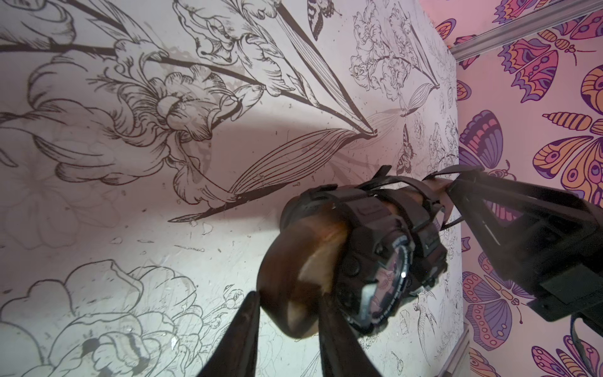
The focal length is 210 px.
in the photo, which way should the gripper shift sideways to get out of the way of the chunky black watch located at (385, 270)?
Answer: Left.
I'm trying to figure out the layout here. Is the chunky black watch located at (385, 270) on the left or the right of the stand located at (294, 280) in the photo?
Answer: Right.
Which vertical direction in the image leads the gripper toward the chunky black watch located at (385, 270)?
Answer: Up.
